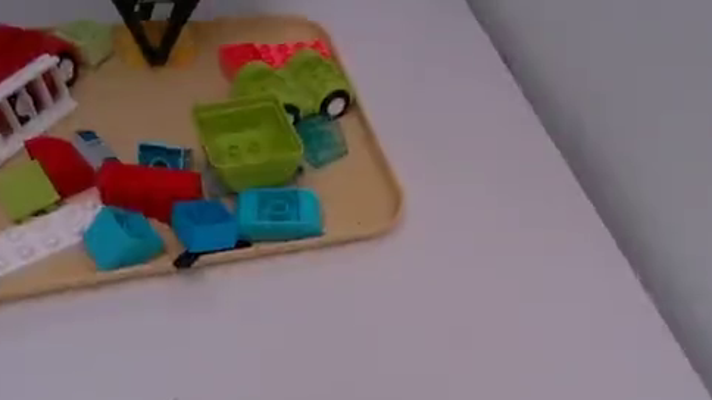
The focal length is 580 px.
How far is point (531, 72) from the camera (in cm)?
57.7
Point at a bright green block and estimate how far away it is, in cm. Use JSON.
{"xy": [22, 190], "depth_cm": 37.2}
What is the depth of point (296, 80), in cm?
47.3
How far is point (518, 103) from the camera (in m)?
0.549
